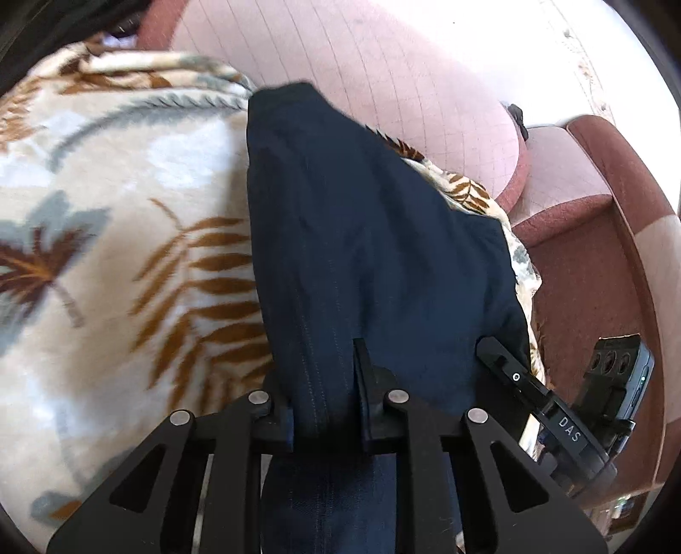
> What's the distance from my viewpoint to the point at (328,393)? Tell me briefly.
It's roughly 86 mm from the lens.
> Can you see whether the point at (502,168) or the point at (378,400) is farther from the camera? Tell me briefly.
The more distant is the point at (502,168).
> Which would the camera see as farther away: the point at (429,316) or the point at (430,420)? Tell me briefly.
I think the point at (429,316).
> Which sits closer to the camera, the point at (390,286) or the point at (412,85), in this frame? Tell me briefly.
The point at (390,286) sits closer.
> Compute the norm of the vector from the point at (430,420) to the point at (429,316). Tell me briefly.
Approximately 96 mm.
